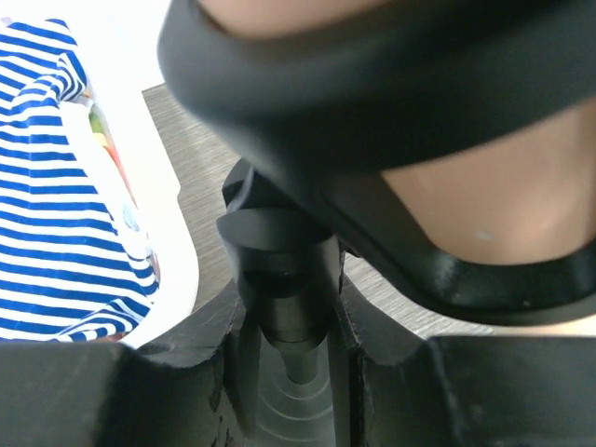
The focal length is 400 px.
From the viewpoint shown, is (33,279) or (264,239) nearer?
(264,239)

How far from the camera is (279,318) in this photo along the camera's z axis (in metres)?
0.100

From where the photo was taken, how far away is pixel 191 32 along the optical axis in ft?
0.206

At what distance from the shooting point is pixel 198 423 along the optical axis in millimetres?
58

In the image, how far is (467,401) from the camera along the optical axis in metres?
0.034

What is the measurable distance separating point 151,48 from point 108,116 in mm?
174

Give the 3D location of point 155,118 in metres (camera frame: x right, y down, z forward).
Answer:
(-0.111, -0.081, 0.314)

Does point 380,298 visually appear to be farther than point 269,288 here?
Yes

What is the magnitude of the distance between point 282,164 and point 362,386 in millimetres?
39

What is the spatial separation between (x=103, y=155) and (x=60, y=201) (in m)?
0.032

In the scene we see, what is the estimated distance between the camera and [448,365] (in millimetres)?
37

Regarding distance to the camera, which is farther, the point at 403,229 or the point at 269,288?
the point at 269,288

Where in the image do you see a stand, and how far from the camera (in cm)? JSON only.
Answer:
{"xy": [286, 260], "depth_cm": 8.6}

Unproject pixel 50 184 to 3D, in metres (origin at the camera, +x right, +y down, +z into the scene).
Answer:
(-0.127, -0.020, 0.207)

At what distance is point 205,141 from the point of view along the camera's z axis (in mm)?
306

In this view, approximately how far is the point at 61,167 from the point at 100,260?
2.33 inches

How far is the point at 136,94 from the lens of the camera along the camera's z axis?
0.188 meters

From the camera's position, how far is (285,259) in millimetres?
86
